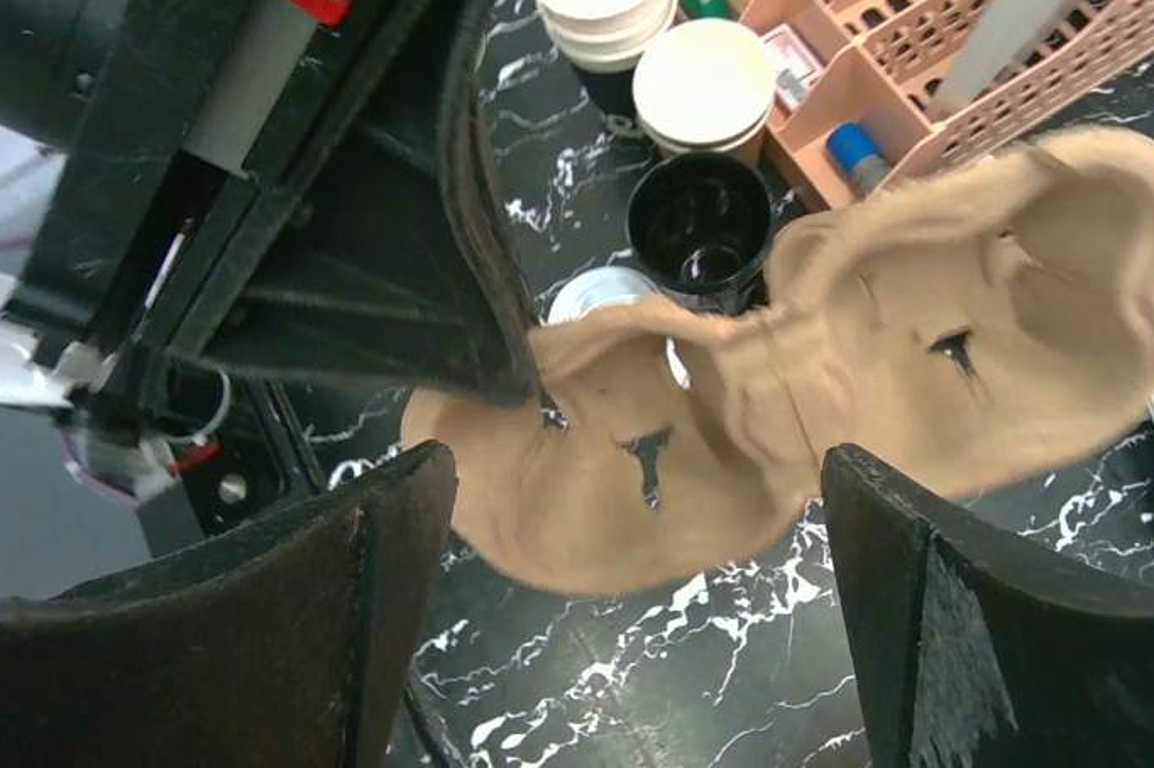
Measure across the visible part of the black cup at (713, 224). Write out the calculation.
True size ≈ 8.7 cm
Edge pixels: (626, 224), (770, 224)
Size in the image = 770 - 626 = 144 px
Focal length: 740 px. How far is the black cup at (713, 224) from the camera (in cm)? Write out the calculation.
Depth = focal length · true size / size in the image = 740 · 8.7 / 144 = 44.7 cm
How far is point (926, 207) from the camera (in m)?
0.171
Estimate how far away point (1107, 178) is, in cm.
16.6
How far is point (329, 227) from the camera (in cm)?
13.8
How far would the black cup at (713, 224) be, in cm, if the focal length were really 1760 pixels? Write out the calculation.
Depth = focal length · true size / size in the image = 1760 · 8.7 / 144 = 106.3 cm
